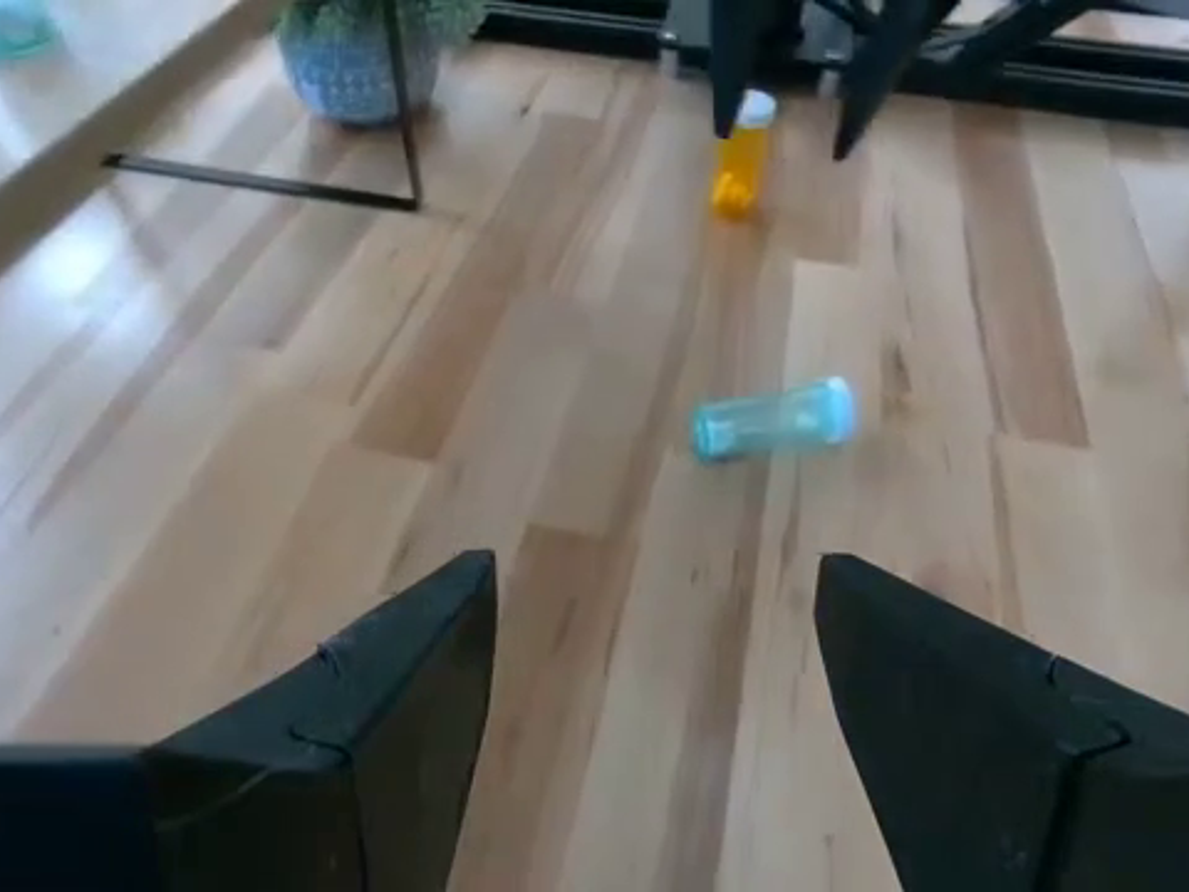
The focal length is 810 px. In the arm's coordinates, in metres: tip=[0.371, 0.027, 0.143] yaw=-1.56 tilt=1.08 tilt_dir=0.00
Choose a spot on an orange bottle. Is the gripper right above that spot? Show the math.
Orange bottle: at (744, 149)
Going straight down, the gripper lands: below the image
Error right in the image ≈ 0.065 m
Error up in the image ≈ 0.332 m
Image right, in the arm's axes = (cos(yaw), sin(yaw)) = (cos(-1.56), sin(-1.56)) = (0.011, -1.000)
Image up, in the arm's axes = (-sin(yaw), cos(yaw)) = (1.000, 0.011)
Move = error right · image right + error up · image up = 0.065 · (0.011, -1.000) + 0.332 · (1.000, 0.011) = (0.333, -0.061) m
New position = tip + move = (0.371, 0.027) + (0.333, -0.061) = (0.704, -0.034) m
Distance to move = √(0.333² + (-0.061)²) = 0.339 m
Lined up (within 0.02 m)? 0.339 ≥ 0.02, so no
